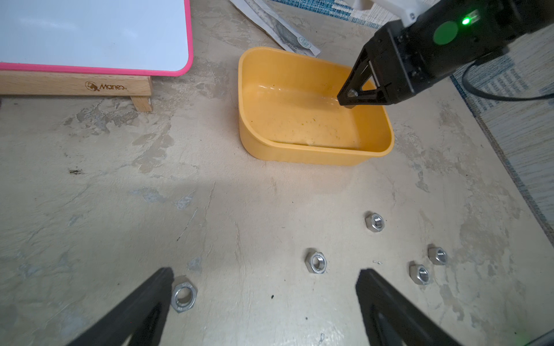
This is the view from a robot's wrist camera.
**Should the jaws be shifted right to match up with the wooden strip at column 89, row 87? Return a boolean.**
false

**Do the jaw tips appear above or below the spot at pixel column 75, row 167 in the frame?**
below

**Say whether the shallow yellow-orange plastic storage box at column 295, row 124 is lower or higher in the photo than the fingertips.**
higher

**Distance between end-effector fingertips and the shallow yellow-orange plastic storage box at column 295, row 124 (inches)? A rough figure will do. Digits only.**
11

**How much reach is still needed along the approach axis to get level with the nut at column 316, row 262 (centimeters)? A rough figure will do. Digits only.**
11

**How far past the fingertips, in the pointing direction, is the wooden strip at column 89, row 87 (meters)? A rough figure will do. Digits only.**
0.16

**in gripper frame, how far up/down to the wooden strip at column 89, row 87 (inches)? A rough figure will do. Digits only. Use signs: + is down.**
-3

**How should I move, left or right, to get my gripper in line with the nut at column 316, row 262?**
right

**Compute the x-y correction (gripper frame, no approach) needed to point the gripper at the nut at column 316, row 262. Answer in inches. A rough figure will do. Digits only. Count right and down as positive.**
(2, 5)

